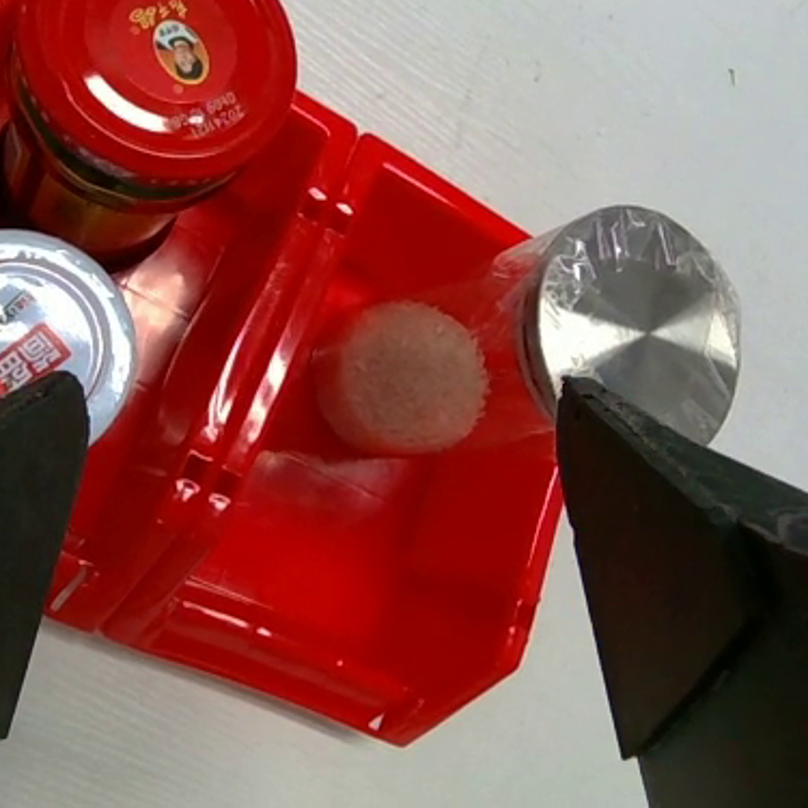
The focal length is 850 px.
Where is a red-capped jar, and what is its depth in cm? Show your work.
Position in the image: (156, 54)
Edges: (16, 27), (256, 156)
Size in pixels = √((256 − 16)² + (156 − 27)²) = 272 px
Actual size ≈ 5.9 cm
Depth = focal length × actual size ÷ size in pixels = 850 × 5.9 ÷ 272 = 18.4 cm
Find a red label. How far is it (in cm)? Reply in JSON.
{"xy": [42, 350], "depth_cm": 21.0}
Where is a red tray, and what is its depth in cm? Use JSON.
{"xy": [367, 591], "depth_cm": 33.6}
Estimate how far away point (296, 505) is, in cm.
32.9
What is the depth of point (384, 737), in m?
0.30
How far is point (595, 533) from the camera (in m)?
0.12
